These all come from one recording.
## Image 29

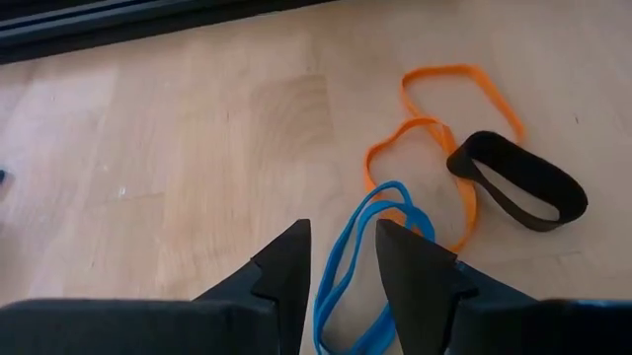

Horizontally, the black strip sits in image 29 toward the right.
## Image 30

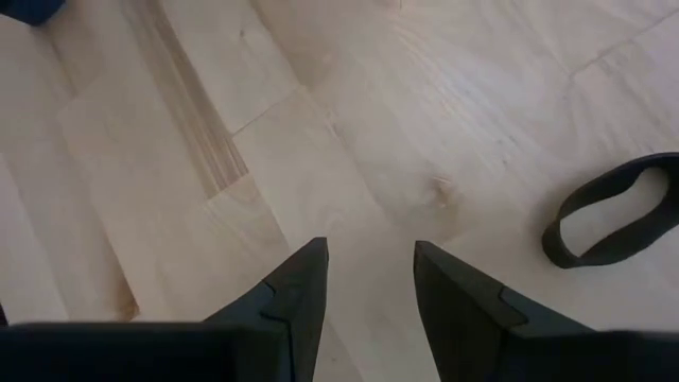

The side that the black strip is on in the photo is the right.
